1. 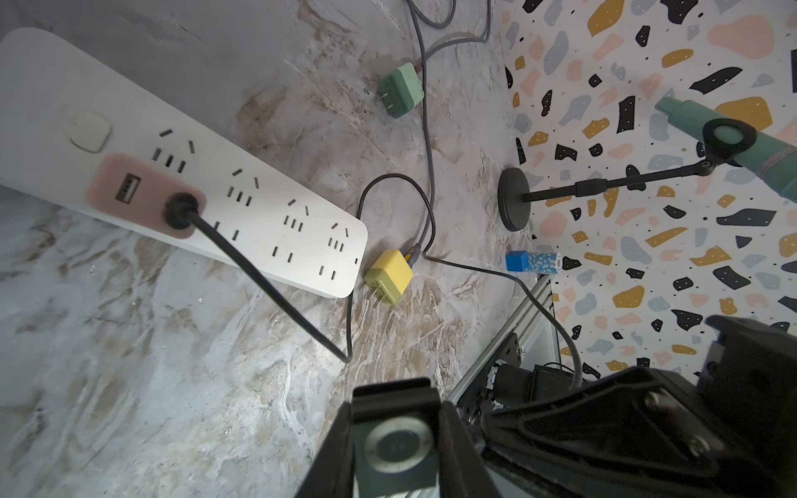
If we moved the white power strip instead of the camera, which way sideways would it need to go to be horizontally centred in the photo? Right
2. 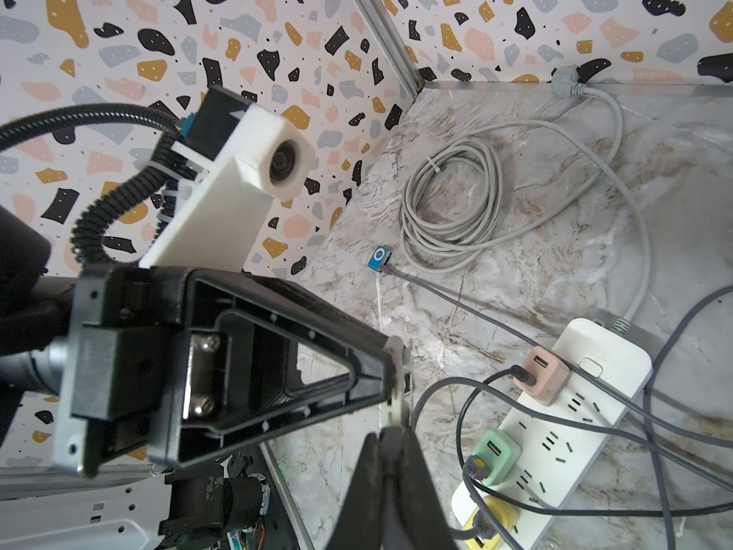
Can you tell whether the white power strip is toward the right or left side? Right
